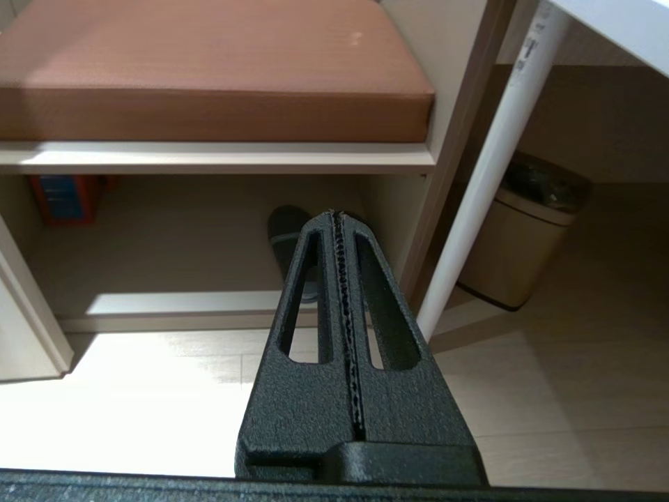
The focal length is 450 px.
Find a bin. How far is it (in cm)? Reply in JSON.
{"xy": [544, 192], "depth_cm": 83.7}
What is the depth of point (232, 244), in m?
1.04
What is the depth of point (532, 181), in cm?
86.0
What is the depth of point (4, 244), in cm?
65.3
